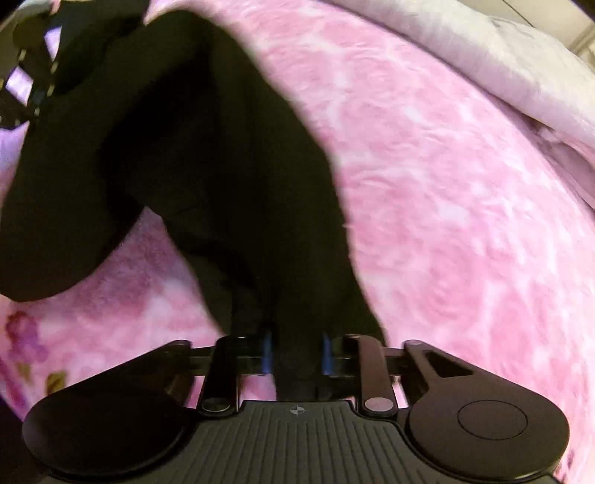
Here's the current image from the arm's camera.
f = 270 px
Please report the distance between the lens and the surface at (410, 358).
About 3 inches.

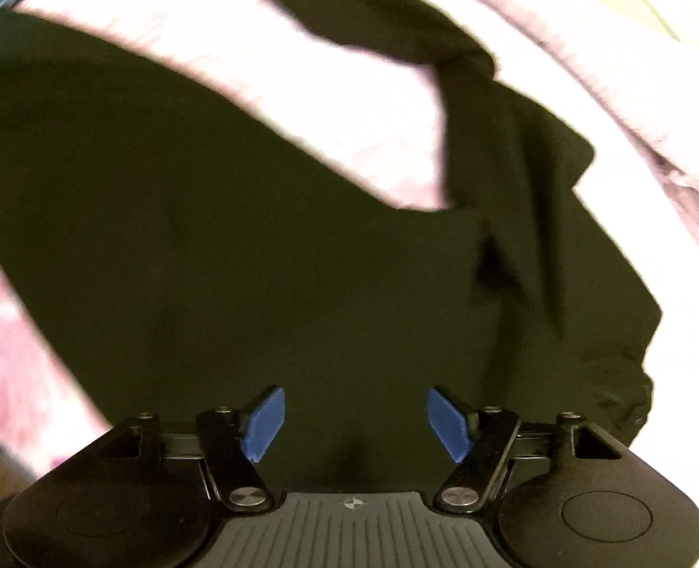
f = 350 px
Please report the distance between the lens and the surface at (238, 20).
About 11 inches.

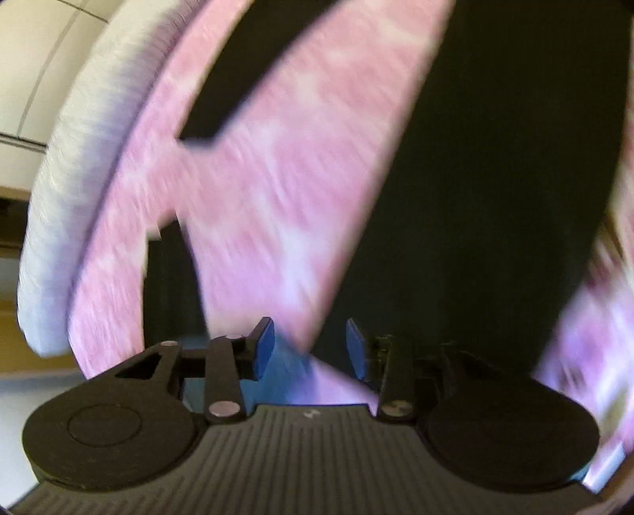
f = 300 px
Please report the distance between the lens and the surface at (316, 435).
About 2 inches.

